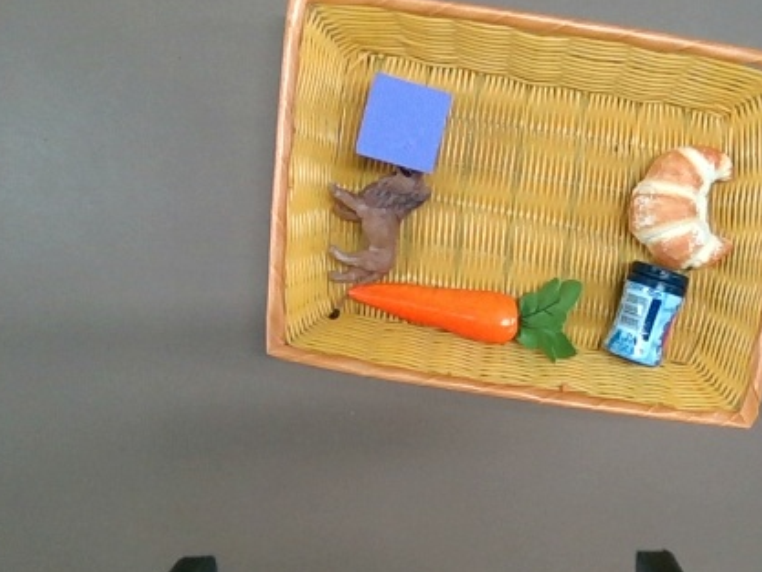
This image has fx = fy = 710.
Question: If the picture were reflected across its vertical centre line, is the partly hidden purple cube at x=406, y=112 then to the right or left of the croissant?
Answer: Right

Question: Would the gripper need to open less wide for the yellow tray at x=569, y=106 than for the partly hidden purple cube at x=406, y=112?
Answer: No

Question: Reading the photo as a north-up map, which of the partly hidden purple cube at x=406, y=112 or the croissant would you reach first when walking in from its northern edge?
Answer: The partly hidden purple cube

Question: Which side of the croissant, right or left, should a spoon go if it must sit between the croissant and the partly hidden purple cube at x=406, y=112 in the picture?
Answer: Left

